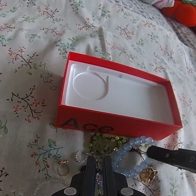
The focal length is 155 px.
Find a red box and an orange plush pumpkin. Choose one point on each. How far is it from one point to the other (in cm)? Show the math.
Red box: pixel (117, 124), depth ≈ 19.8 cm
Orange plush pumpkin: pixel (191, 15), depth ≈ 57.5 cm
Difference across the image ≈ 70.9 cm
Depth difference = 57.5 - 19.8 = 37.7 cm
Straight-line distance = √(difference across the image² + depth difference²) = √(70.9² + 37.7²) = 80.3 cm
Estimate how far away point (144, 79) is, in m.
0.250
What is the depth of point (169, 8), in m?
0.618
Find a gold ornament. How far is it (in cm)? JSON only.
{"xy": [149, 173], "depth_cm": 22.3}
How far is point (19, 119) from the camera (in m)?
0.188
